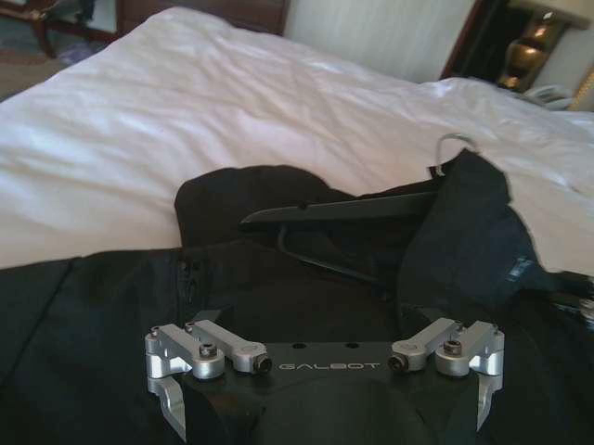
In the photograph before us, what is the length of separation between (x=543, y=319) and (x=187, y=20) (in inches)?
50.62

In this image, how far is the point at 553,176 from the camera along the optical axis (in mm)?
832

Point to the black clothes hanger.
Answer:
[344,209]

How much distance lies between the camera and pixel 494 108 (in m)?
1.215

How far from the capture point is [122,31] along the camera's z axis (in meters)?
2.592

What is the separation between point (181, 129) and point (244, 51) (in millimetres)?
717

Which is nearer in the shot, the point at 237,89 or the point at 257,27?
the point at 237,89

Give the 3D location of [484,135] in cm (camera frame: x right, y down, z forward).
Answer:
(51.9, -25.6, 101.5)

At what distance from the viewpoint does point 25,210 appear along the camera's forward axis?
30.9 centimetres

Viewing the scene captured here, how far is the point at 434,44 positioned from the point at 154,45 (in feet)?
10.457

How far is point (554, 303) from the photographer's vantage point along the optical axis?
1.250ft

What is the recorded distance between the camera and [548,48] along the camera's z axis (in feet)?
7.222

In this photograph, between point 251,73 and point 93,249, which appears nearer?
point 93,249

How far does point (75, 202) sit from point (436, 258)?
339 mm

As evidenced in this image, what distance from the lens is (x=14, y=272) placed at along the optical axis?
23.4 cm

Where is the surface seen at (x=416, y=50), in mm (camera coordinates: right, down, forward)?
(1083, -1631, 3350)

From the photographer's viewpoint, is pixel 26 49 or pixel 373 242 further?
pixel 26 49

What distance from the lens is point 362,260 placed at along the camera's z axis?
343 millimetres
